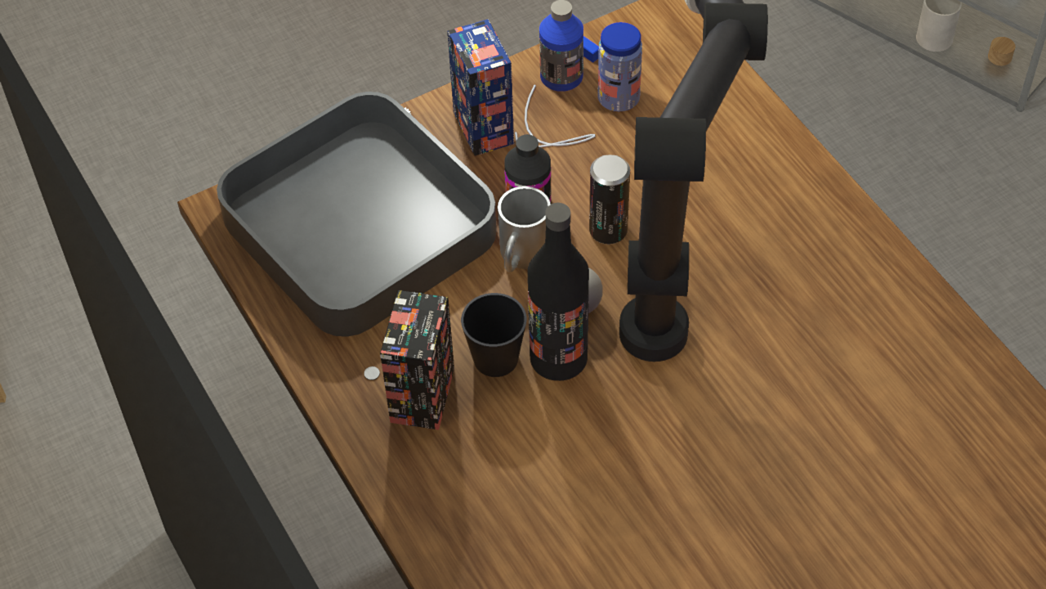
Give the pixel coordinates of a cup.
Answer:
(494,332)

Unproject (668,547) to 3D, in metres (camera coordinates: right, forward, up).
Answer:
(0.177, 2.192, -0.308)

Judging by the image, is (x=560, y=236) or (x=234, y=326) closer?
(x=560, y=236)

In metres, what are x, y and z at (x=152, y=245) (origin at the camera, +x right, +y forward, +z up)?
(-0.724, 3.516, 0.095)

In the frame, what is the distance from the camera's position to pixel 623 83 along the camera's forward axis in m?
2.560

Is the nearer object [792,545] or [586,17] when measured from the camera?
[792,545]

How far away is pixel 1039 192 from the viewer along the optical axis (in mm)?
3553

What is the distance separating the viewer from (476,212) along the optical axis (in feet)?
8.216

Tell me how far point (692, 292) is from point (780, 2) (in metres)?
1.623

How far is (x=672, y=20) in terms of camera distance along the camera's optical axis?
272.1cm

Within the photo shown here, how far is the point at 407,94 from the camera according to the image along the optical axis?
12.271 ft

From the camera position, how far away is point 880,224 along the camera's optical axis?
2.482 meters

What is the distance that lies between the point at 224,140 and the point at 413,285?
139.4 centimetres

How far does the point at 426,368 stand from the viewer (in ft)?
7.172

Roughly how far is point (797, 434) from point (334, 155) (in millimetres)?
779

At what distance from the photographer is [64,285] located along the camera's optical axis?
3462mm

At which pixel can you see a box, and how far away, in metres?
(481, 87), 2.461 metres

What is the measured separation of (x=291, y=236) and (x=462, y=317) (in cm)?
32.9

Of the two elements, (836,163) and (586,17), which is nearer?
(836,163)
